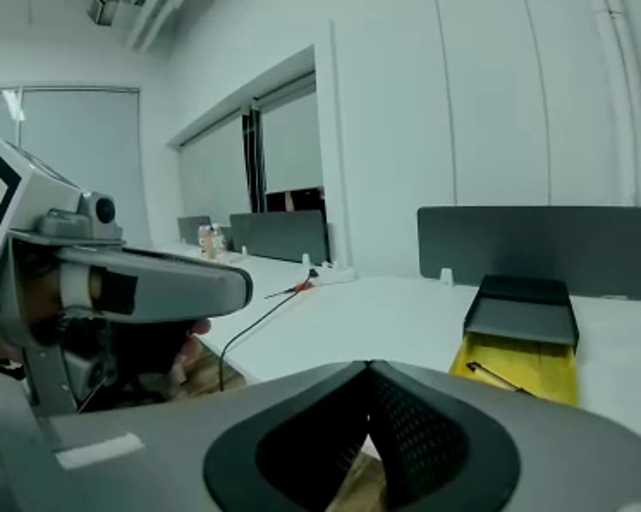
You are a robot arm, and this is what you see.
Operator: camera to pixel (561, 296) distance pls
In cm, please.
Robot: around 40.1 cm
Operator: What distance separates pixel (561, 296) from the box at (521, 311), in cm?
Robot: around 10.4 cm
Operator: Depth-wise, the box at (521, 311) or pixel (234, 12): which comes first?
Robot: the box at (521, 311)
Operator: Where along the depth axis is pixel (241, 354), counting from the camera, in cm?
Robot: around 56.9 cm
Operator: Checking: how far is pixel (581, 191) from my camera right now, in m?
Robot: around 0.500 m
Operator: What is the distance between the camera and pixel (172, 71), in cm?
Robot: around 222.1 cm
